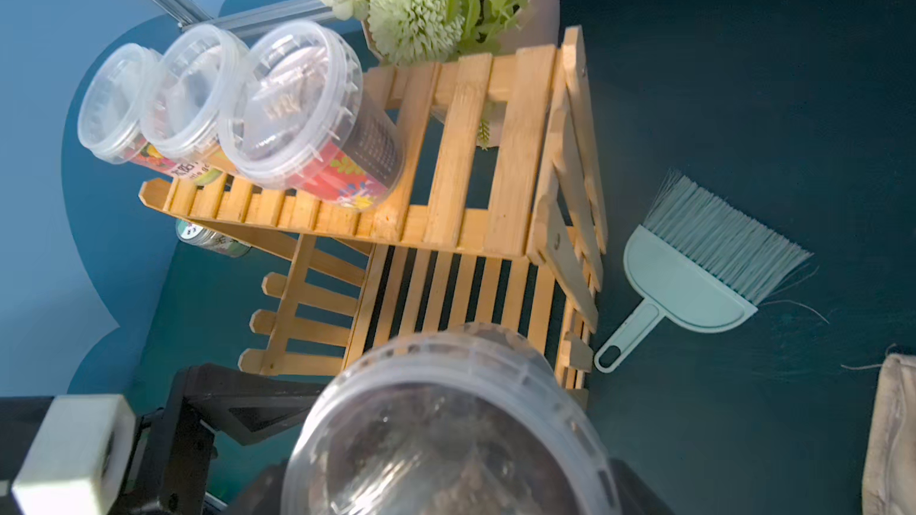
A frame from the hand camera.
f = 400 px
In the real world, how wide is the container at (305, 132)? 5.8 cm
